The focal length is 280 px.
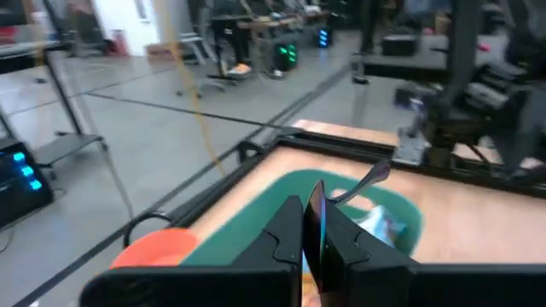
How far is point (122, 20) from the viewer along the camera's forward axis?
221.55 inches

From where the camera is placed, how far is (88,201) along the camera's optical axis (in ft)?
6.499

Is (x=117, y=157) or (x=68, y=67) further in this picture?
(x=68, y=67)

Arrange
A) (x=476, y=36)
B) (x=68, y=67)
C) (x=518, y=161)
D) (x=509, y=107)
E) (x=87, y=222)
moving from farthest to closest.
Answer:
(x=68, y=67)
(x=87, y=222)
(x=476, y=36)
(x=509, y=107)
(x=518, y=161)

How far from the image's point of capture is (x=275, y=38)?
4.721m

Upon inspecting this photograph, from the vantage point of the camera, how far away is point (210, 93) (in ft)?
13.095

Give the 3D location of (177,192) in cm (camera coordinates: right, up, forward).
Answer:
(-70.6, -26.1, 200.1)

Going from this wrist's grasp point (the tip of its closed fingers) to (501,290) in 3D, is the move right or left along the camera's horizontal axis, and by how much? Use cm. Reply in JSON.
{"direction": "right", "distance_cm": 1.8}

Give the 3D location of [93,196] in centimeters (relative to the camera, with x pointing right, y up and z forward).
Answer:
(-135.2, -30.0, 203.8)

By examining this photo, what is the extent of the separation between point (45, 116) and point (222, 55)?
7.948 feet

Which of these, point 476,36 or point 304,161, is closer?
point 476,36

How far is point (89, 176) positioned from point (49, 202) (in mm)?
333

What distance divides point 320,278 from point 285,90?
3889mm

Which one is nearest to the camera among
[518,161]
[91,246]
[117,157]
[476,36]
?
[518,161]

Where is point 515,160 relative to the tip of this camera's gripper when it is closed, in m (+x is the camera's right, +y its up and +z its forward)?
(0.167, 0.016, 0.092)

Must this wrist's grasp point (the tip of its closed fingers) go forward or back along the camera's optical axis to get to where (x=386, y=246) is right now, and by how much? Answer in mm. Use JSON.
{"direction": "back", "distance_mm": 45}

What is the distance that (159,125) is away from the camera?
10.158 feet

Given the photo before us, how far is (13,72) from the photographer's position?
2075 mm

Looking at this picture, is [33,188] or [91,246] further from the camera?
[33,188]

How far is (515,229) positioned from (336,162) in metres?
0.328

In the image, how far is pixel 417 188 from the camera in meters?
0.534

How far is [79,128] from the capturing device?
2707 mm

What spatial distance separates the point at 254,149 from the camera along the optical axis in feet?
2.197

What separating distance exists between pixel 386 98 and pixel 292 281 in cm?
355.3

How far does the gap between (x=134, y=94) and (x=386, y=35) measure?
412.1 cm

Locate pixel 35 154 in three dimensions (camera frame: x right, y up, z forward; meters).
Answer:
(-2.076, 0.013, 2.367)

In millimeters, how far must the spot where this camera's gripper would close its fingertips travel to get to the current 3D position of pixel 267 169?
516
